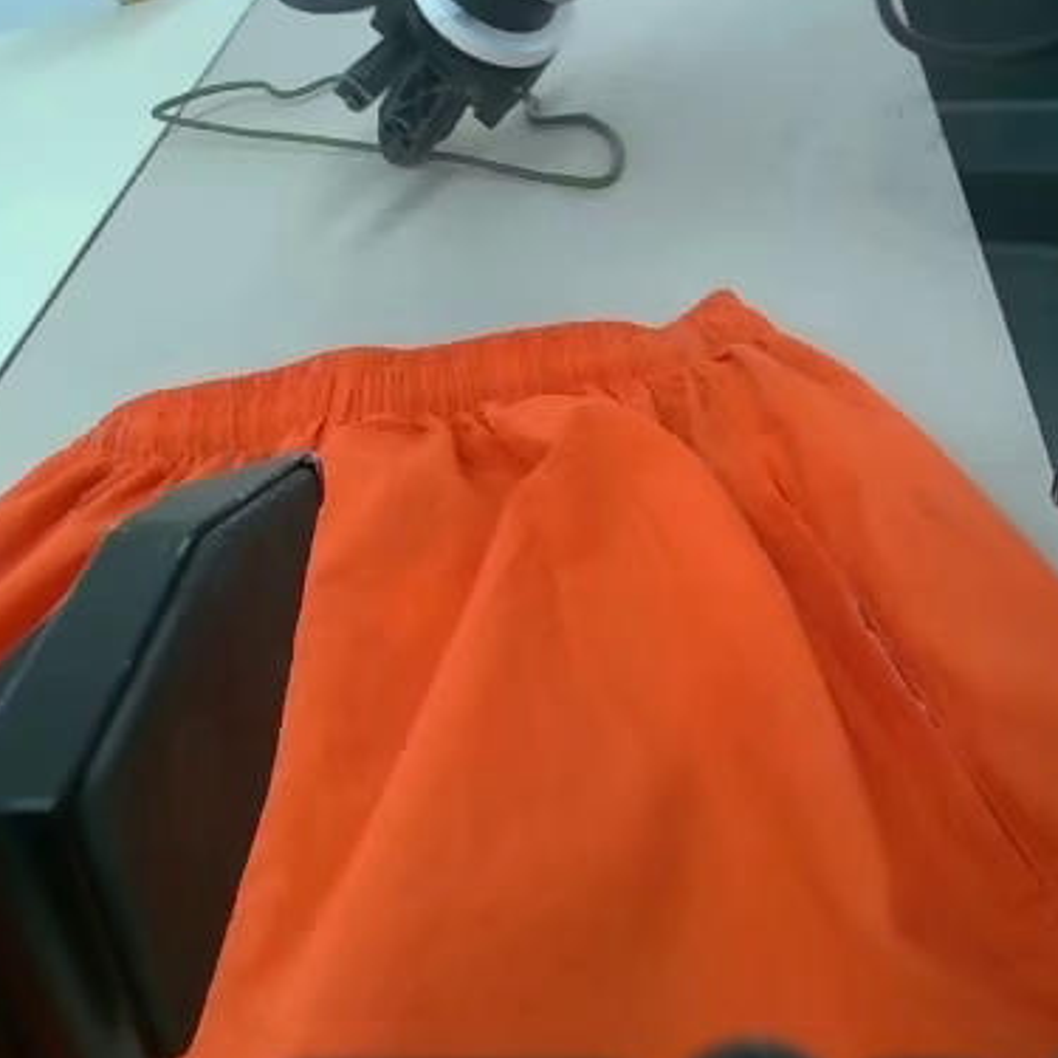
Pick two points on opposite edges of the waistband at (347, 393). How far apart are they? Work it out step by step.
Real size: about 22.4 cm
Edges: (95, 445), (753, 312)
Apparent size = sqrt((753 - 95)^2 + (445 - 312)^2) = 671 px
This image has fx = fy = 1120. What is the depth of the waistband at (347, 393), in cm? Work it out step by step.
Depth = focal length * real size / apparent size = 1120 * 22.4 / 671 = 37.4 cm
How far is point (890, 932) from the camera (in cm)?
19.6
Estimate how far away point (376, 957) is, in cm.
20.3
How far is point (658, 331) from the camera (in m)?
0.36
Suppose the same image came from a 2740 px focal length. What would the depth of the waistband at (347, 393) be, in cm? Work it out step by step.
Depth = focal length * real size / apparent size = 2740 * 22.4 / 671 = 91.5 cm
